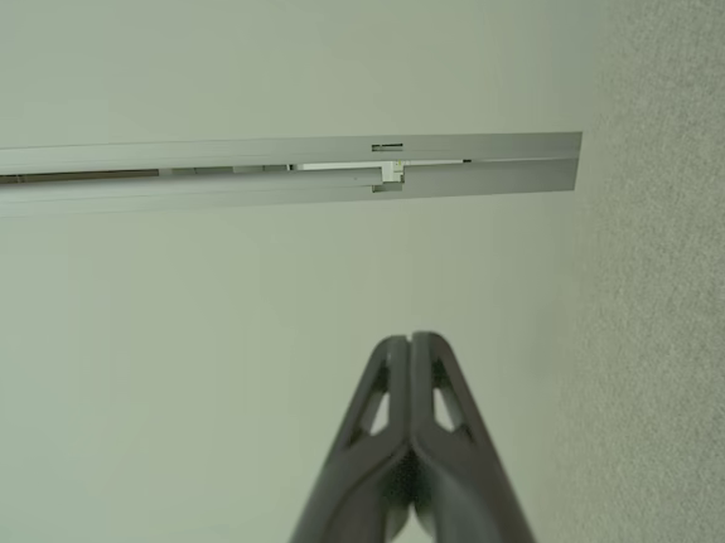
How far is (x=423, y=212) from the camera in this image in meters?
0.772

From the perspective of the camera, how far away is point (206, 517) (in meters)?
1.063

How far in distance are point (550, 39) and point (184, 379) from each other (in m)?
0.656

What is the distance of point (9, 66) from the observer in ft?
2.250

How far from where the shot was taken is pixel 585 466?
37.7cm

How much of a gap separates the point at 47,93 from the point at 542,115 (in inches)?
21.50

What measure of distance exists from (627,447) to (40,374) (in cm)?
84.3

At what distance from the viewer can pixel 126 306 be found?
2.775 ft

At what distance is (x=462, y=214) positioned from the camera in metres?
0.773

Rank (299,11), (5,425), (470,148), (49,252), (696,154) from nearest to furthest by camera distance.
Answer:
(696,154) → (299,11) → (470,148) → (49,252) → (5,425)

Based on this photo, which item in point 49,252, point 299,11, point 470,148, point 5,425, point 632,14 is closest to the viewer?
point 632,14

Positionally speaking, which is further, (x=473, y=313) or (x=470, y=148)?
(x=473, y=313)

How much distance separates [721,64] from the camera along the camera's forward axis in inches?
8.82

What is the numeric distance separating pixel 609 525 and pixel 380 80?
0.507 m

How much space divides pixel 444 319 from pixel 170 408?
43.2 cm

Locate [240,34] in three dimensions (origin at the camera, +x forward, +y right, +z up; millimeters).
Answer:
(663, -124, 244)

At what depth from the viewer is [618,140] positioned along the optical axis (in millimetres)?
327

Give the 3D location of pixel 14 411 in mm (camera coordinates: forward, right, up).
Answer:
(940, -518, -210)

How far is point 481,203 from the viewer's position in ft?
2.511

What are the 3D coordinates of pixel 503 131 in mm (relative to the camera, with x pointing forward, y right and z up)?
(712, 163, 159)

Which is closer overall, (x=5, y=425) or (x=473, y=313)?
(x=473, y=313)

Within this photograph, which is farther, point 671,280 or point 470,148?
point 470,148

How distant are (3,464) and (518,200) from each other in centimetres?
89.5
